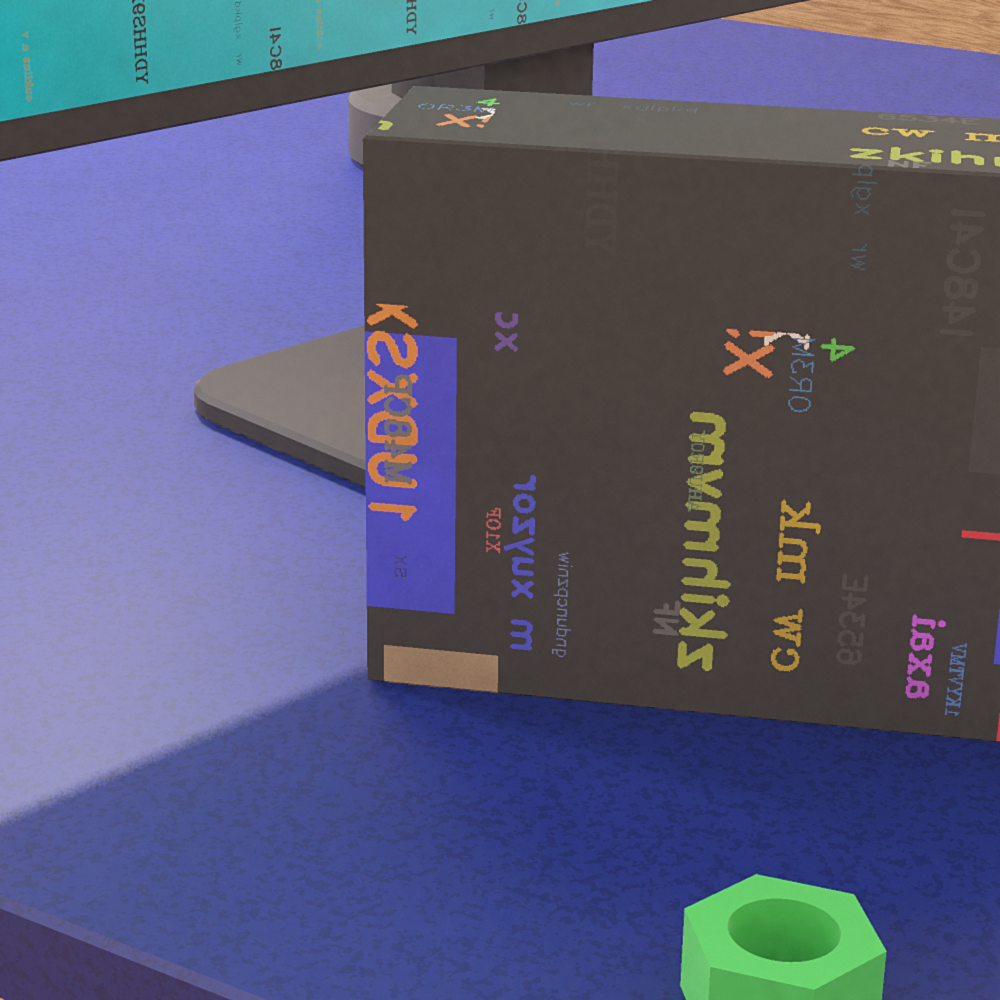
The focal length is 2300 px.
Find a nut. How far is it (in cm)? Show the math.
Location: (780, 936)
Opposite edges: (683, 937), (877, 937)
Size in the image = 877 − 683 = 194 px
Actual size ≈ 4.2 cm
Distance from the camera = focal length × actual size / size in the image = 2300 × 4.2 / 194 = 49.8 cm
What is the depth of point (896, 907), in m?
0.541
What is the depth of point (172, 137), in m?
1.200
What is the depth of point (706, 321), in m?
0.583
